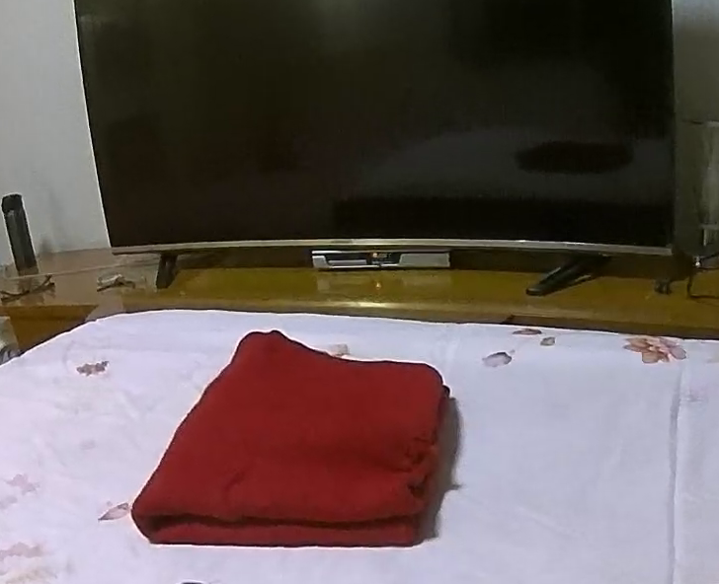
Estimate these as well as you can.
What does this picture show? A folded piece of cloth lies on a flower-patterned sheet, with a large switched-off television on a wooden surface behind it.
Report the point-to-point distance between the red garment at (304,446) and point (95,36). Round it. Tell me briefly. roughly 1.22 metres
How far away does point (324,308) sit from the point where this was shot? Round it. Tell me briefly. Approximately 1.24 metres.
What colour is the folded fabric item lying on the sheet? Deep red
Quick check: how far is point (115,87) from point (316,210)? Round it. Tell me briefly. Looks like 0.53 metres.
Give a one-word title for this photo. Folded
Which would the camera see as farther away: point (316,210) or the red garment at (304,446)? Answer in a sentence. Point (316,210) lies farther out.
